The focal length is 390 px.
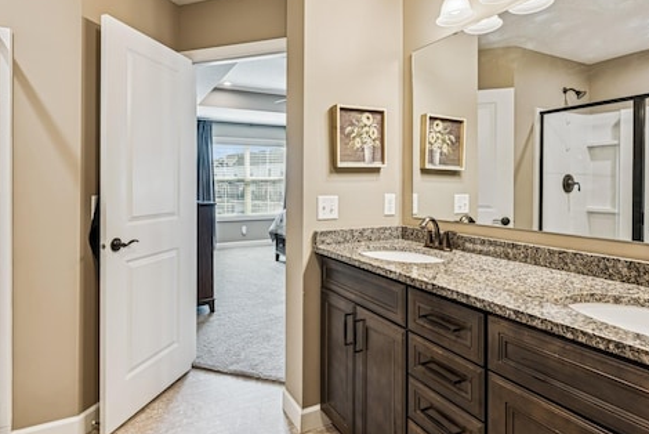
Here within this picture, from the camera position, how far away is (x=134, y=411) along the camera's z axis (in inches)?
85.6

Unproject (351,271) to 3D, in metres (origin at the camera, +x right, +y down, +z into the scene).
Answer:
(0.12, 0.25, 1.87)

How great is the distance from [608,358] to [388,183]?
1524 mm

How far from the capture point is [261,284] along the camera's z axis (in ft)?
16.9

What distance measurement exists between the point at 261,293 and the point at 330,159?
2.95m

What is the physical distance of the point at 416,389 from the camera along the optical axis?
4.93 ft

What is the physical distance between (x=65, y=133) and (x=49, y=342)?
1.06 metres

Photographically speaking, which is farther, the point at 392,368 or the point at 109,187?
the point at 109,187

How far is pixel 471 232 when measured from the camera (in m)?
2.03

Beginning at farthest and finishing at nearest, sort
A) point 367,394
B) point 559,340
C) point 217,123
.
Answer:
point 217,123 → point 367,394 → point 559,340

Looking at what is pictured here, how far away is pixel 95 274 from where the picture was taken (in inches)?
81.9

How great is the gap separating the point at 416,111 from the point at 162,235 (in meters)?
1.68

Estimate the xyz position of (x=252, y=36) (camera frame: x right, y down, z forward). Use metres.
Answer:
(-0.49, -1.20, 2.50)

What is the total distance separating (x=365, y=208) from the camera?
7.45 ft

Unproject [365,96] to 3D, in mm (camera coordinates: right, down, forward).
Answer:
(225, -692, 2210)

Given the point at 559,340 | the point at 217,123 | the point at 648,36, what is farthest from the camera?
the point at 217,123

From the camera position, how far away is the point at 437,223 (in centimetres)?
213

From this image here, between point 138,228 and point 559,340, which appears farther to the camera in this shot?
point 138,228

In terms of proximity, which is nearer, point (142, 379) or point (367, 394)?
point (367, 394)

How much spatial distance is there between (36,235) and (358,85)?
1.86m

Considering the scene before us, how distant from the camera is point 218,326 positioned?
3572 millimetres

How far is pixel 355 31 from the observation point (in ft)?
7.08

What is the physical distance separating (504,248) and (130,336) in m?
1.96
